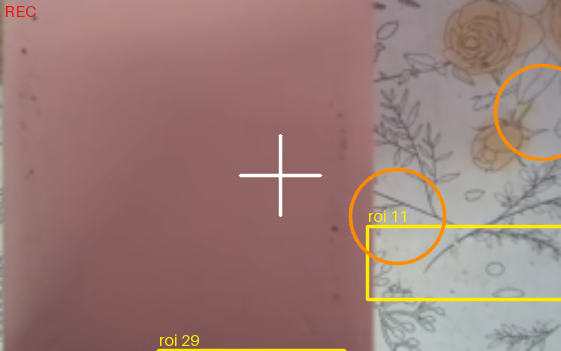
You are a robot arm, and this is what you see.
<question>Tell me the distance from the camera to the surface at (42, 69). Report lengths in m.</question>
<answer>0.064</answer>
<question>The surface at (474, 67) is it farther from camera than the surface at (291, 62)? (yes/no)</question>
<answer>Yes.</answer>
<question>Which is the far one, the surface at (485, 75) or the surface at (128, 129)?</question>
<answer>surface at (485, 75)</answer>
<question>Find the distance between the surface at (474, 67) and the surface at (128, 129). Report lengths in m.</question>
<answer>0.167</answer>
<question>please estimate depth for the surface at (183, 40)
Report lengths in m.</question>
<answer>0.069</answer>
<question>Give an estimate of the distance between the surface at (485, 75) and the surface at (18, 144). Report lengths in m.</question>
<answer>0.187</answer>
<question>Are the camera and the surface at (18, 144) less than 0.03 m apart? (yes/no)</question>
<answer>No.</answer>
